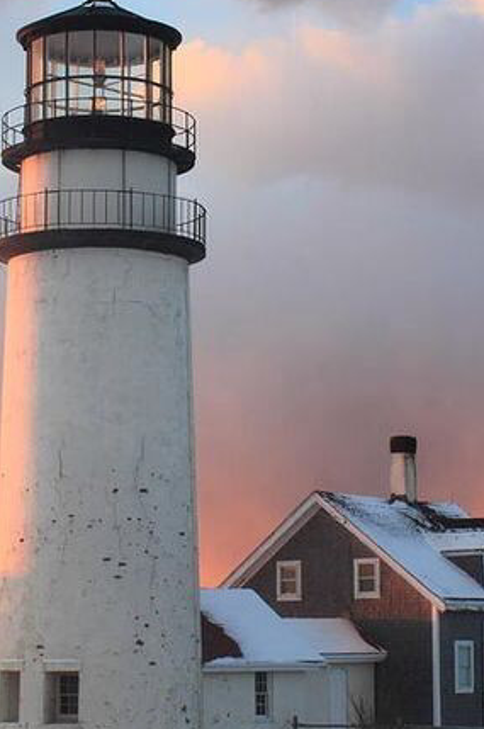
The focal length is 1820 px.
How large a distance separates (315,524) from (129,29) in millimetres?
15437

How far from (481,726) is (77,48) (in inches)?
774

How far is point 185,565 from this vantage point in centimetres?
3761

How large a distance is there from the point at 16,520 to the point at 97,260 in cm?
561

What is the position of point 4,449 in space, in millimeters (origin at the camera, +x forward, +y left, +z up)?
(38247, 4996, -1783)

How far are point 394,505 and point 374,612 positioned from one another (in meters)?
4.97

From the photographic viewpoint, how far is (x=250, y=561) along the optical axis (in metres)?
49.0

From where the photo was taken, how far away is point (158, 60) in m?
38.4

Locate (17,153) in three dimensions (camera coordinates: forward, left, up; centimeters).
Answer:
(3876, 478, 449)

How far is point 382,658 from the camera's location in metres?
45.2

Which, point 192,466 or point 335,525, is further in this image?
point 335,525

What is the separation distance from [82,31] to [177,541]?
10805mm

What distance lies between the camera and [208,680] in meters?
39.0

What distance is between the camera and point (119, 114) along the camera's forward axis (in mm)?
38014

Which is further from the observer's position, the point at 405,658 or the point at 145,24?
the point at 405,658

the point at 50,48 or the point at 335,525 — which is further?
the point at 335,525

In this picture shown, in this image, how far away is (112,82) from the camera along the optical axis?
3828 centimetres

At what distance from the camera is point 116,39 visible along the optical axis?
3812 centimetres

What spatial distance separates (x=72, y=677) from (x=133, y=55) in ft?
42.6

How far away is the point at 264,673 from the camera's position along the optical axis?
133 feet

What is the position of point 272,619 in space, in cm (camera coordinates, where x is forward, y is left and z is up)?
(4349, -73, -607)
